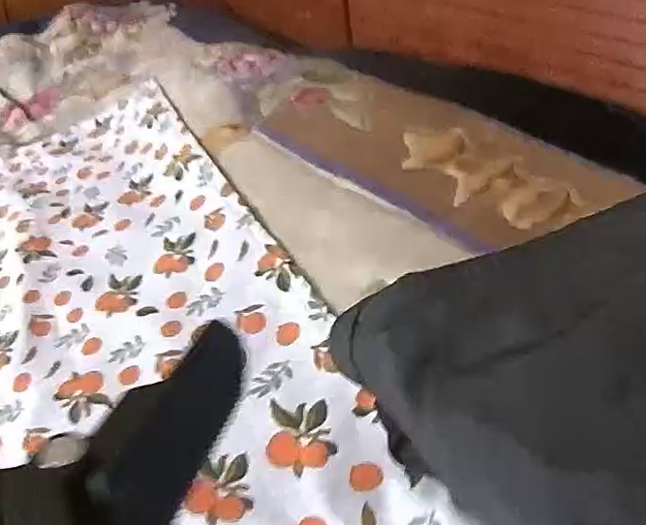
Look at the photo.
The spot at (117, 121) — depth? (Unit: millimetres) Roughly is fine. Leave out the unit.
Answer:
851
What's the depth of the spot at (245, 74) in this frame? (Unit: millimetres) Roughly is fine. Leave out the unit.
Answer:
784
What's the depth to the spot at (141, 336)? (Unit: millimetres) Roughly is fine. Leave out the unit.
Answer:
488
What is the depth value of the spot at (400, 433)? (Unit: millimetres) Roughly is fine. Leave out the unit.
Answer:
317
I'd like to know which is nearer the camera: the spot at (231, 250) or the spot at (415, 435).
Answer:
spot at (415, 435)
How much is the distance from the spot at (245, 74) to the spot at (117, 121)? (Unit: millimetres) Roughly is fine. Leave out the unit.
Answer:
223
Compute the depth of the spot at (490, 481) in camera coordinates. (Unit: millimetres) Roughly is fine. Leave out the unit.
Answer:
222
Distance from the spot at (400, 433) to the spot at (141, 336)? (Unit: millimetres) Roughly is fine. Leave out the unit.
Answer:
259
